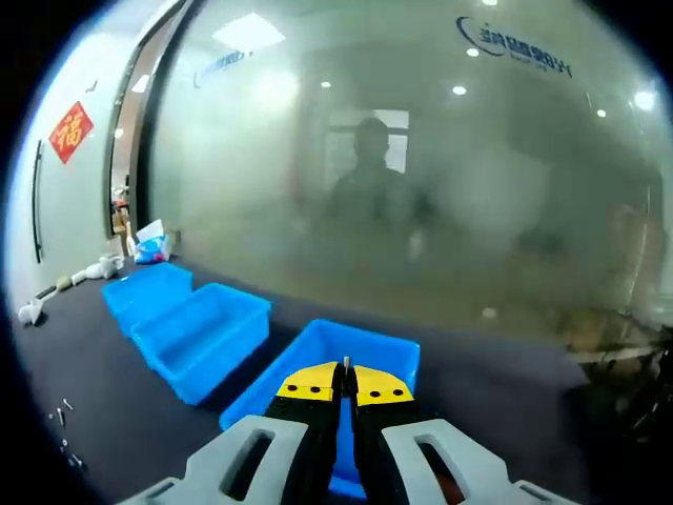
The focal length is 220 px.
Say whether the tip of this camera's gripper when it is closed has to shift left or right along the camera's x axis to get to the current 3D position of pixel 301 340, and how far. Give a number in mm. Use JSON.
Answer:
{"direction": "left", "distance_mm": 57}

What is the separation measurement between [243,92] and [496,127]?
0.470m

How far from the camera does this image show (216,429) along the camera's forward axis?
0.428 ft

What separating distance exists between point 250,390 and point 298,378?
89 mm

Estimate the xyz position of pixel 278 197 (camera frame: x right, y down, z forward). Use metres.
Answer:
(-0.123, -0.110, 0.370)

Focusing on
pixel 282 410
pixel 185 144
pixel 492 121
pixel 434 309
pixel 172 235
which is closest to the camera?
pixel 282 410

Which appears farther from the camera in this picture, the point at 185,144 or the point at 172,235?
the point at 172,235

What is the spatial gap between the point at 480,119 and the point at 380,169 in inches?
6.91

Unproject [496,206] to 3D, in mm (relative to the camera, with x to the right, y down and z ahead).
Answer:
(214, -76, 262)

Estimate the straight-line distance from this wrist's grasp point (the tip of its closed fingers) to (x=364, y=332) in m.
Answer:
0.103

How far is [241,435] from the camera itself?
0.044m

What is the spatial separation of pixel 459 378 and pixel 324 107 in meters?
0.436

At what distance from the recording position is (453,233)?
296 mm

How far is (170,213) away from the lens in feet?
1.654

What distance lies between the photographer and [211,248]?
18.44 inches

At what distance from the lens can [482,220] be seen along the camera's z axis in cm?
27.6

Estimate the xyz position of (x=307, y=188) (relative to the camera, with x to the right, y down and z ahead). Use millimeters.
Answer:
(-66, -116, 348)

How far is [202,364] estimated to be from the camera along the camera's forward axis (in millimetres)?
156

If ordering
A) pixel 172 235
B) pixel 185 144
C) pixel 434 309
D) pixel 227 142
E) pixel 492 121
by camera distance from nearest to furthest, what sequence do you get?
pixel 492 121, pixel 434 309, pixel 227 142, pixel 185 144, pixel 172 235

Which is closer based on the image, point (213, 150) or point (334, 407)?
point (334, 407)

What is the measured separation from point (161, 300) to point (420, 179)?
1.411ft

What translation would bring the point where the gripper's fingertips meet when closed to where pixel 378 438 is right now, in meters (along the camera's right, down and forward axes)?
(-0.002, -0.002, -0.077)

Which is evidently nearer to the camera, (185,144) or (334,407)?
(334,407)

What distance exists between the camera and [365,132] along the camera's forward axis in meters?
0.292

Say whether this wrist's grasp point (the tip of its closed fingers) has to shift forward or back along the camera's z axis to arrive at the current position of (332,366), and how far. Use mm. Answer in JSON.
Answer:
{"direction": "back", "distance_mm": 24}

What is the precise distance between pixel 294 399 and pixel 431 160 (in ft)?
1.028

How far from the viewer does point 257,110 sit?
13.05 inches
